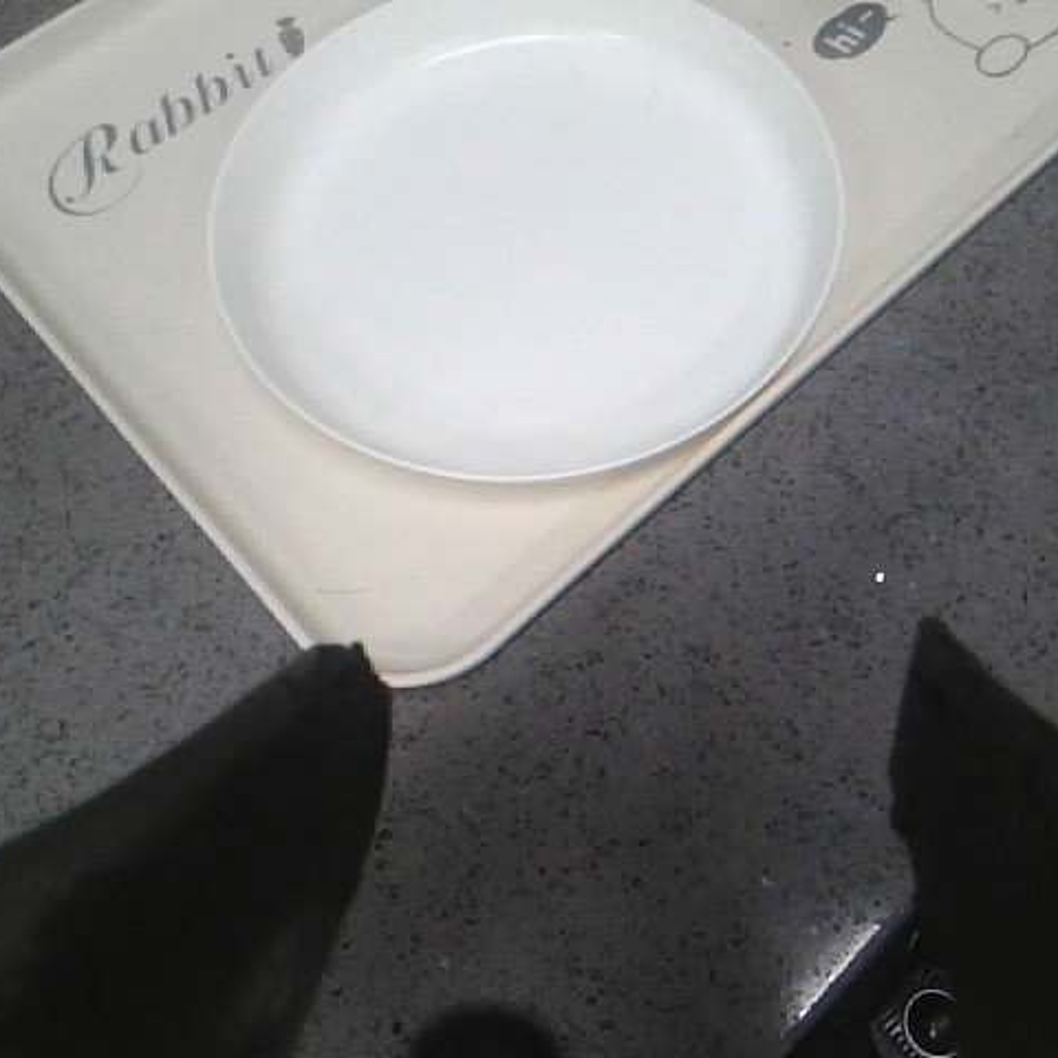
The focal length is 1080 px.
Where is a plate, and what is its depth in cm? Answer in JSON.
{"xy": [523, 236], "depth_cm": 33.5}
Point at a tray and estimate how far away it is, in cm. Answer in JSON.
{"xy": [82, 137], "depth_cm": 35.8}
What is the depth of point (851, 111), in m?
0.355
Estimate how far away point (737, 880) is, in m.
0.256
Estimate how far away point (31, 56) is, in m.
0.365
